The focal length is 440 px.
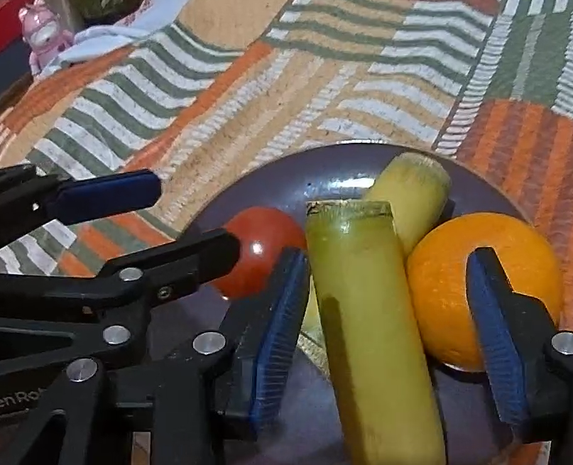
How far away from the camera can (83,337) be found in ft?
0.336

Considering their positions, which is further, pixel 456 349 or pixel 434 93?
pixel 434 93

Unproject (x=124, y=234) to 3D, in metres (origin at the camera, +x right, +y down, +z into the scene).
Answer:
(-0.106, 0.005, 0.274)

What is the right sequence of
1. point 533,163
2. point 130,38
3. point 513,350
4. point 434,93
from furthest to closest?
1. point 130,38
2. point 434,93
3. point 533,163
4. point 513,350

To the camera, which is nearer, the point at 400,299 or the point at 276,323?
the point at 276,323

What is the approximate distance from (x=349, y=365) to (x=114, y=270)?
82mm

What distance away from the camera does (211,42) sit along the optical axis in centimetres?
38.9

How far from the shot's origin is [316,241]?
0.518ft

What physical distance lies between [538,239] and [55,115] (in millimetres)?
391

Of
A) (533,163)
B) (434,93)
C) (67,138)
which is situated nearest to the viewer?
(533,163)

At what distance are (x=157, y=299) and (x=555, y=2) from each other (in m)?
0.385

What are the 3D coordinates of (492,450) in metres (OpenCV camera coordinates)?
(0.074, 0.091, 0.146)

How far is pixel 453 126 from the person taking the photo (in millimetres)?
270

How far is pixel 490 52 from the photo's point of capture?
0.298 m

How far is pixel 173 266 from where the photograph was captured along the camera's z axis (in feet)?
0.469

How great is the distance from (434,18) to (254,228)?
10.10 inches

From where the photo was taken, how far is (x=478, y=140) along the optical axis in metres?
0.250

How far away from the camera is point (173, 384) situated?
0.077 metres

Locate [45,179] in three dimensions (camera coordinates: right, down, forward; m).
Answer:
(-0.110, -0.018, 0.176)

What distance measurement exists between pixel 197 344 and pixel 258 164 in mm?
203

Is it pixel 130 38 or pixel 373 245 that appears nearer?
pixel 373 245

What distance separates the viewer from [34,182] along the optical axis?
0.171 metres
